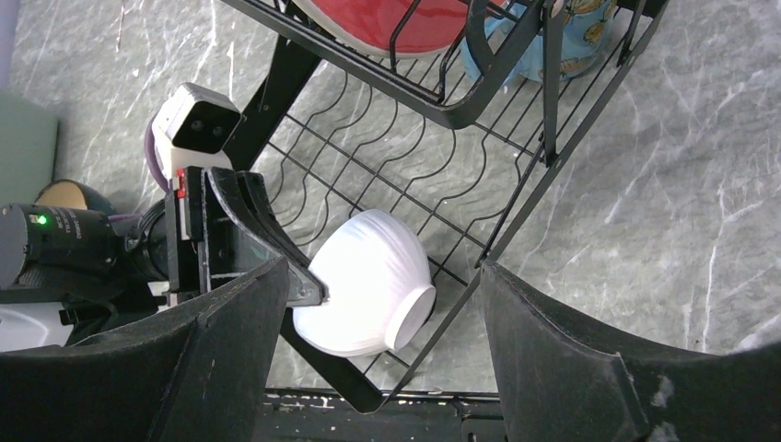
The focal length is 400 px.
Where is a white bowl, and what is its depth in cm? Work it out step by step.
Position in the image: (369, 262)
Endpoints: (327, 351), (409, 229)
Size in the image = sqrt((409 - 327)^2 + (351 - 229)^2) = 147 px
Real size: about 10.4 cm
Depth = focal length * real size / size in the image = 400 * 10.4 / 147 = 28.3 cm
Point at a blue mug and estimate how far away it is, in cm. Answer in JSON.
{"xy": [576, 40], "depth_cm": 29.1}
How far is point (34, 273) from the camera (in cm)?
25.2
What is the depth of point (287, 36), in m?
0.179
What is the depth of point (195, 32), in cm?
55.7
